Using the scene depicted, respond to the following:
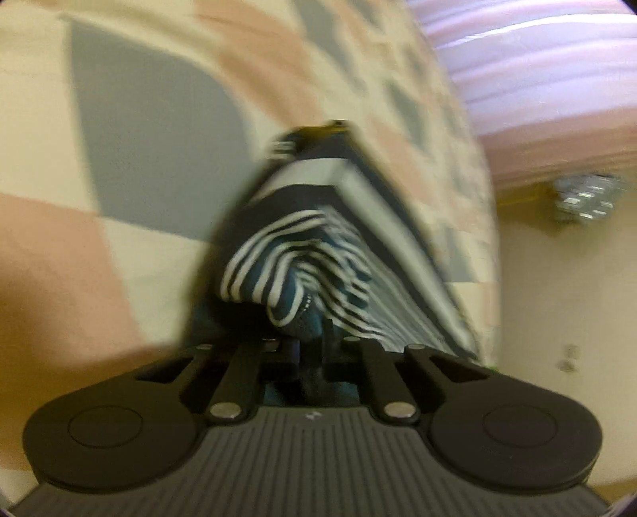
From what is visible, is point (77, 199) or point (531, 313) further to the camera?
point (531, 313)

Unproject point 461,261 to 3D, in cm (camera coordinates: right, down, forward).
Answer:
(30.4, 0.0, 57.2)

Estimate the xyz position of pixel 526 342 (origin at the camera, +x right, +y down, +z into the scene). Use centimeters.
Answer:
(137.1, 53.0, 153.6)

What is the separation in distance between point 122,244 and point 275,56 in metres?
0.21

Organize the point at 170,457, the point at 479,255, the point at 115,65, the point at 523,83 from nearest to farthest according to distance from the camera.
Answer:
the point at 170,457, the point at 115,65, the point at 479,255, the point at 523,83

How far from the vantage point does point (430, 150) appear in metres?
0.53

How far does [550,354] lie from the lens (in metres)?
1.40

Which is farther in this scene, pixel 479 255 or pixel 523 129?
pixel 523 129

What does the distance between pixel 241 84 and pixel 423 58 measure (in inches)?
29.71

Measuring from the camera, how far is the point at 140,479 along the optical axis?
3.7cm

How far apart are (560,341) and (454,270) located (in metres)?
1.63

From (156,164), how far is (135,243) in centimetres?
4.3

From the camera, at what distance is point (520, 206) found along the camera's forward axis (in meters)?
1.80

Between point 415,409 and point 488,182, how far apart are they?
56.44 inches

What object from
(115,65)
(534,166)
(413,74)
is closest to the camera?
(115,65)

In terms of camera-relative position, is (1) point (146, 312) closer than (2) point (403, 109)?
Yes

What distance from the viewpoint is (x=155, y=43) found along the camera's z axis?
12.8 centimetres

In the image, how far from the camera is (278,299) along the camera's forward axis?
0.12 metres

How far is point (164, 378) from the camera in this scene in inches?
2.97

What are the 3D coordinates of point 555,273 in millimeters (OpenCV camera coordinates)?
(1613, 80, 1530)

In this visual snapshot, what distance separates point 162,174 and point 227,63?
107 mm

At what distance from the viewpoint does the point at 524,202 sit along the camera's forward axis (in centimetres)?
177.6

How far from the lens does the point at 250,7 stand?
0.19 metres
